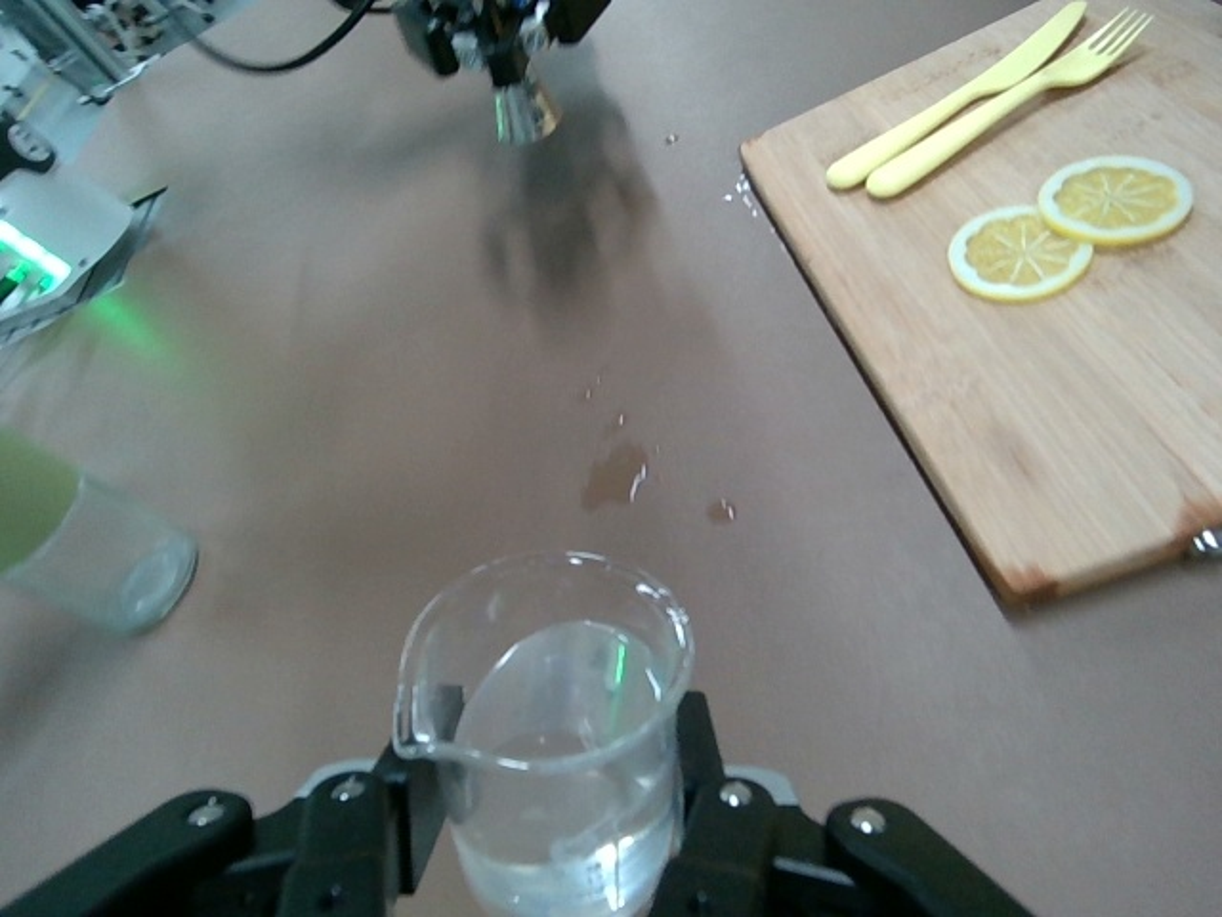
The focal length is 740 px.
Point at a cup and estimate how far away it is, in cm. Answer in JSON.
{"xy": [83, 545], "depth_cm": 40.9}
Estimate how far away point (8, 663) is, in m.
0.481
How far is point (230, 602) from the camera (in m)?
0.432
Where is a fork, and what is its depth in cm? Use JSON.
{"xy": [1093, 58], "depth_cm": 37.7}
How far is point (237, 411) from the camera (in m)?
0.546
